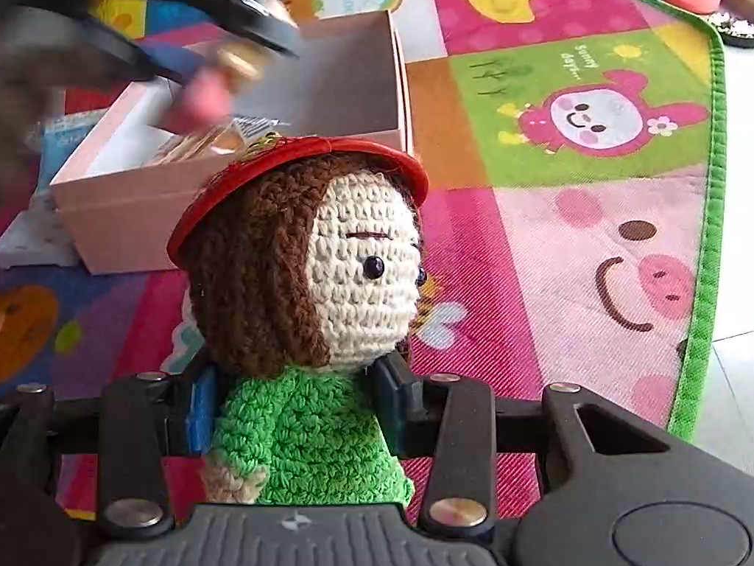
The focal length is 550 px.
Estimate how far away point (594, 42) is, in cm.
40.1
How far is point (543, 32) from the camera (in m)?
0.43
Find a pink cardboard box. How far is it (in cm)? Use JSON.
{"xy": [122, 207], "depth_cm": 28.3}
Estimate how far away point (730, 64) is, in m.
1.32
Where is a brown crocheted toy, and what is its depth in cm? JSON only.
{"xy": [297, 247], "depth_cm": 10.4}
